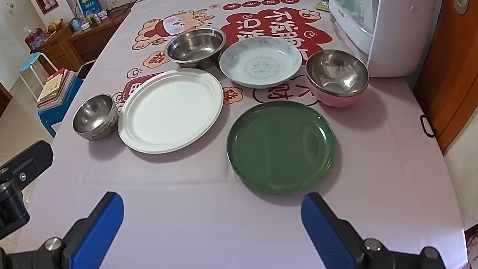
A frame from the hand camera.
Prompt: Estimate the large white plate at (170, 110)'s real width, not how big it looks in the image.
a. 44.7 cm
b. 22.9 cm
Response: b

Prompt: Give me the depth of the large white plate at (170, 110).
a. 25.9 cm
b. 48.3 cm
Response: b

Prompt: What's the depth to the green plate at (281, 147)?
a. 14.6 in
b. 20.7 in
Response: a

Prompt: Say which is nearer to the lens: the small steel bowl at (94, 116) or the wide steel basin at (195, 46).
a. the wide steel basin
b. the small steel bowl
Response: b

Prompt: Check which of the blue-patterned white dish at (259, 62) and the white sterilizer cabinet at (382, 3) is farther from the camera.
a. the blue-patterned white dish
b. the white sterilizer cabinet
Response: a

